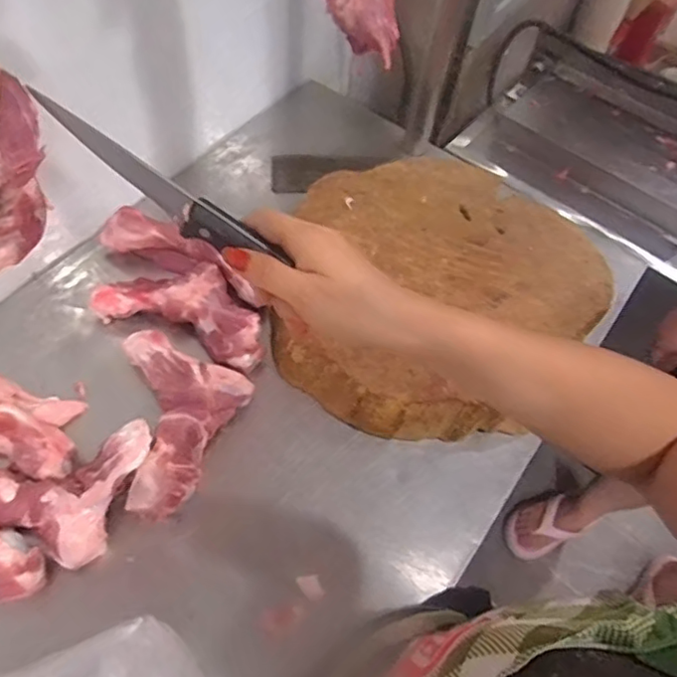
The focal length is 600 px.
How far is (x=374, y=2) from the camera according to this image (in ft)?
2.358

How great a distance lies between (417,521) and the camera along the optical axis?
84.1 centimetres

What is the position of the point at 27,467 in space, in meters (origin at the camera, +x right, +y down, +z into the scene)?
(-0.413, 0.171, 0.790)

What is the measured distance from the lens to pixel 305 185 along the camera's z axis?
3.775 feet

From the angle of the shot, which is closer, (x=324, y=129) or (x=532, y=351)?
(x=532, y=351)

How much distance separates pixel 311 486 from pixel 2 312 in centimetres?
57.7

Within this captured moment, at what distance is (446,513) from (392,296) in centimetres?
54.8

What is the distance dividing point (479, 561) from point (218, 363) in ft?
2.994

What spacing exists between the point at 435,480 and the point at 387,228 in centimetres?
41.6

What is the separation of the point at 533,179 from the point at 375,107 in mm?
450

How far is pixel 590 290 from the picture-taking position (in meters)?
0.956

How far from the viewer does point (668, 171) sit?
116.7cm

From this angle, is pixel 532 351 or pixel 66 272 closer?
pixel 532 351

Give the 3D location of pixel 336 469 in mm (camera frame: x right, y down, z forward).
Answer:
(-3, 190, 874)

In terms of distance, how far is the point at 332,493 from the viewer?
0.850 meters

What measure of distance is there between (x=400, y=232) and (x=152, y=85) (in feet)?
1.541

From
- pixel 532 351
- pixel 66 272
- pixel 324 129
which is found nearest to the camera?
pixel 532 351

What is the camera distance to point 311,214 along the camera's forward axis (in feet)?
3.282

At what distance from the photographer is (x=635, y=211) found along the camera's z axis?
1.180 meters

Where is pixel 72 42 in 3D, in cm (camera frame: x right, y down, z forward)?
(-36.3, -40.4, 79.7)

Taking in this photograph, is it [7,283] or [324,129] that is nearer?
[7,283]

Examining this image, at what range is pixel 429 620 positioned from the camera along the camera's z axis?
505mm

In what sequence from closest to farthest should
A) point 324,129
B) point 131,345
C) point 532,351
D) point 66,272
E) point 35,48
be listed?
point 532,351, point 35,48, point 131,345, point 66,272, point 324,129
